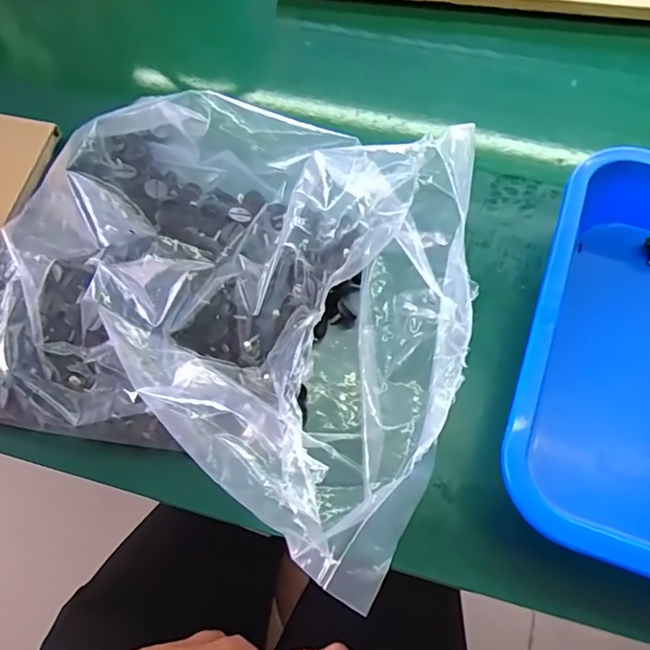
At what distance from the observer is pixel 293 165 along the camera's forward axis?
36.5 cm

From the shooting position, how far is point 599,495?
0.331 meters

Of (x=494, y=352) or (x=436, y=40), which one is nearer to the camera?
(x=494, y=352)

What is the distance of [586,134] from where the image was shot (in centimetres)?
49.1

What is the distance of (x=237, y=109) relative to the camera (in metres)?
0.354

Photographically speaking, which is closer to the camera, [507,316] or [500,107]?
[507,316]

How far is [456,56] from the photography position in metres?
0.500

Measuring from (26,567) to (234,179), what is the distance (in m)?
1.329

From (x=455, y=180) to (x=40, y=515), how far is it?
136.3 cm

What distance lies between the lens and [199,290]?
14.00 inches

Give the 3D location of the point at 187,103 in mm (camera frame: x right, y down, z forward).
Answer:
(-87, -139, 355)

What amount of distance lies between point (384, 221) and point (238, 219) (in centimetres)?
12.0

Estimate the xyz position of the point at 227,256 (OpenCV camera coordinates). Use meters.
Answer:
(-0.066, -0.045, 0.372)

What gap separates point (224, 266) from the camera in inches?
14.61

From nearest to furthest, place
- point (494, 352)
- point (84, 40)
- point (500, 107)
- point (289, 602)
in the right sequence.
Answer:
point (494, 352), point (500, 107), point (289, 602), point (84, 40)

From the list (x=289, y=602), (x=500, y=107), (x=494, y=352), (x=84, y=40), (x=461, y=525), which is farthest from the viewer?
(x=84, y=40)

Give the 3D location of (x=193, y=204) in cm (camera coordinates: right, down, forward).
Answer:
(-9.3, -8.5, 39.7)

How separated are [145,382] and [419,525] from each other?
0.587 ft

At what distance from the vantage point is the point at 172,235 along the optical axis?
0.382m

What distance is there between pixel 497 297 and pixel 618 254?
0.093 metres

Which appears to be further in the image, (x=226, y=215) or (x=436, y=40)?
(x=436, y=40)

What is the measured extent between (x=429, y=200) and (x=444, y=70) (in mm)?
222

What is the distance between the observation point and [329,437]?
1.134 feet
